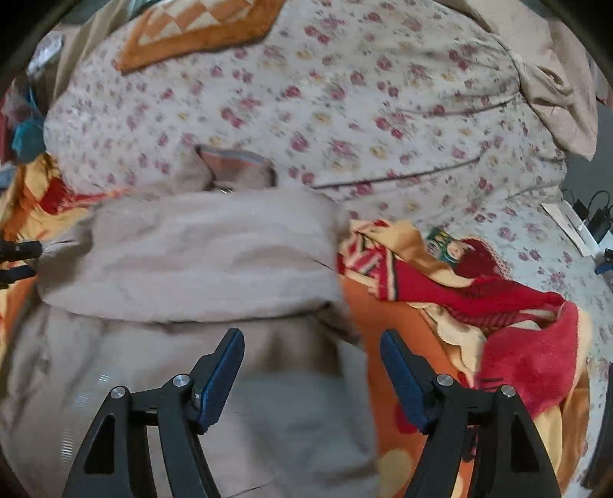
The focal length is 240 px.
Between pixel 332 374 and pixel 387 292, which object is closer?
pixel 332 374

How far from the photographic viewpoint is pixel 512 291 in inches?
8.02

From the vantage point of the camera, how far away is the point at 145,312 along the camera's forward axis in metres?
0.16

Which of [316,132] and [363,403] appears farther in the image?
[316,132]

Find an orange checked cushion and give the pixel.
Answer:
(199, 31)

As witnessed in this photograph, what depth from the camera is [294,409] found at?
0.14 metres

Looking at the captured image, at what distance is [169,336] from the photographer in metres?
0.15

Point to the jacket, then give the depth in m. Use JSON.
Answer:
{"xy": [267, 421], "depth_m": 0.129}

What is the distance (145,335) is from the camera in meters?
0.15

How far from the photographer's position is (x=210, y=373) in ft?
0.25

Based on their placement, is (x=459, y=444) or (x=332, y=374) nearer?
(x=459, y=444)

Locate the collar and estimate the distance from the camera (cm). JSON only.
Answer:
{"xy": [237, 164], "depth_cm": 31.1}

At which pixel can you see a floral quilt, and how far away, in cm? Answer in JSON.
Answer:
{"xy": [345, 96], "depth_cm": 30.7}

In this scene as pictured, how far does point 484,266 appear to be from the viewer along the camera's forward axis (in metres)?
0.26

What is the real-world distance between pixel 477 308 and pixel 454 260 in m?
0.08

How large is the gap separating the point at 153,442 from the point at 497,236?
0.46 metres

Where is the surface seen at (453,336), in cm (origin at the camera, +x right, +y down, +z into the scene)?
(15.2, 7.0, 20.9)

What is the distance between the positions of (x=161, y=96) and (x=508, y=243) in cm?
66.7

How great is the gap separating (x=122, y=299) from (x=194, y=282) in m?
0.08

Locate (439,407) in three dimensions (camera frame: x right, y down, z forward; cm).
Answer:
(4.4, 4.6, 6.1)

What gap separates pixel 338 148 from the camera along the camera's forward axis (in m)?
0.32

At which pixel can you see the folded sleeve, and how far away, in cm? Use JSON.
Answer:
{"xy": [199, 256], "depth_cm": 19.5}
